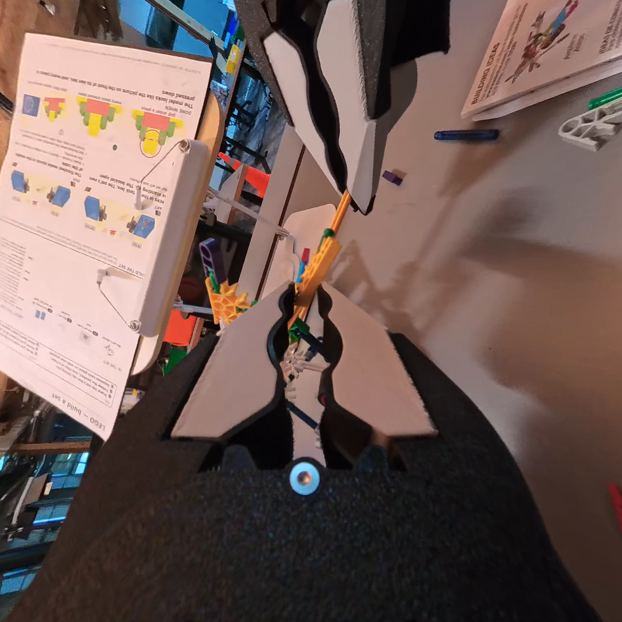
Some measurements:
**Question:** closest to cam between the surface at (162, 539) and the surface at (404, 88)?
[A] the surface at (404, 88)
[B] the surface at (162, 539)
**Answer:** B

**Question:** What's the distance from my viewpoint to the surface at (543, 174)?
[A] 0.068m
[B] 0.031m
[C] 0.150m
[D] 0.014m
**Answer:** C

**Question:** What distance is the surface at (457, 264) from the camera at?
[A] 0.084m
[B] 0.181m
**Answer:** B

